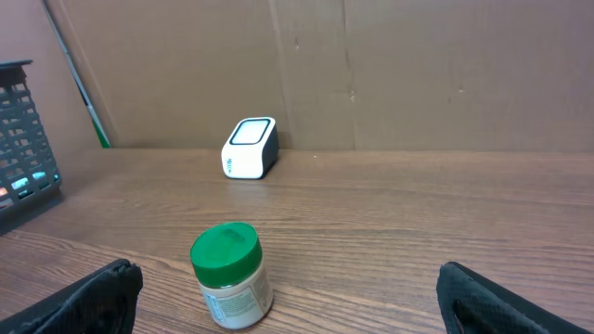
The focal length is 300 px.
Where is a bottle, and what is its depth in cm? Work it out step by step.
Pixel: (225, 251)
Edge pixels: (198, 284), (264, 267)
Apparent span = √((264 - 198)² + (284 - 267)²) = 68 px
Actual span ≈ 6.1 cm
Depth = focal length · actual span / apparent span = 300 · 6.1 / 68 = 26.9 cm
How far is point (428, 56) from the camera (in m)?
0.516
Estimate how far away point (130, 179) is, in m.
0.695
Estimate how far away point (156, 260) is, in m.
0.410
